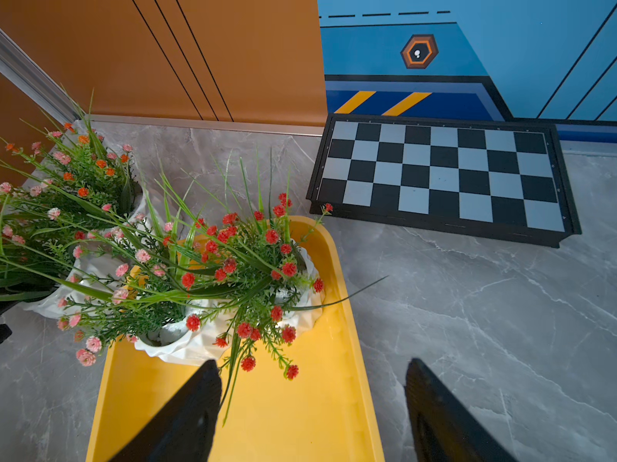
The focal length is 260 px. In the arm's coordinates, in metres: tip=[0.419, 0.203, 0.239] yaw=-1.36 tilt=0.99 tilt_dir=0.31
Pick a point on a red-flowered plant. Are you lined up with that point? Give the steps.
Red-flowered plant: at (254, 272)
Where the gripper would land if lowered straight down: (342, 382)
Gap right in the picture ≈ -0.058 m
Gap up in the picture ≈ 0.067 m
Picture right, in the arm's axes = (cos(yaw), sin(yaw)) = (cos(-1.36), sin(-1.36)) = (0.209, -0.978)
Picture up, in the arm's axes = (-sin(yaw), cos(yaw)) = (0.978, 0.209)
Move = gap right × picture right + gap up × picture up = -0.058 × (0.209, -0.978) + 0.067 × (0.978, 0.209) = (0.053, 0.071) m
Goal = tip + move = (0.419, 0.203) + (0.053, 0.071) = (0.472, 0.274) m
Length of the move = √(0.053² + 0.071²) = 0.089 m
Lined up (within 0.02 m)? 0.089 ≥ 0.02, so no
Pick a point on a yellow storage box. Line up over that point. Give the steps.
Yellow storage box: at (290, 419)
Where the gripper would land if lowered straight down: (342, 382)
Gap right in the picture ≈ -0.057 m
Gap up in the picture ≈ -0.033 m
Picture right, in the arm's axes = (cos(yaw), sin(yaw)) = (cos(-1.36), sin(-1.36)) = (0.209, -0.978)
Picture up, in the arm's axes = (-sin(yaw), cos(yaw)) = (0.978, 0.209)
Move = gap right × picture right + gap up × picture up = -0.057 × (0.209, -0.978) + (-0.033) × (0.978, 0.209) = (-0.044, 0.049) m
Goal = tip + move = (0.419, 0.203) + (-0.044, 0.049) = (0.375, 0.252) m
Length of the move = √((-0.044)² + 0.049²) = 0.066 m
Lined up already (within 0.02 m)? 0.066 ≥ 0.02, so no
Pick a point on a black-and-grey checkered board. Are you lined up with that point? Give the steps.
Black-and-grey checkered board: at (443, 176)
Where the gripper would land if lowered straight down: (342, 382)
Gap right in the picture ≈ 0.144 m
Gap up in the picture ≈ 0.221 m
Picture right, in the arm's axes = (cos(yaw), sin(yaw)) = (cos(-1.36), sin(-1.36)) = (0.209, -0.978)
Picture up, in the arm's axes = (-sin(yaw), cos(yaw)) = (0.978, 0.209)
Move = gap right × picture right + gap up × picture up = 0.144 × (0.209, -0.978) + 0.221 × (0.978, 0.209) = (0.246, -0.095) m
Goal = tip + move = (0.419, 0.203) + (0.246, -0.095) = (0.665, 0.108) m
Length of the move = √(0.246² + (-0.095)²) = 0.264 m
Lined up (within 0.02 m)? 0.264 ≥ 0.02, so no
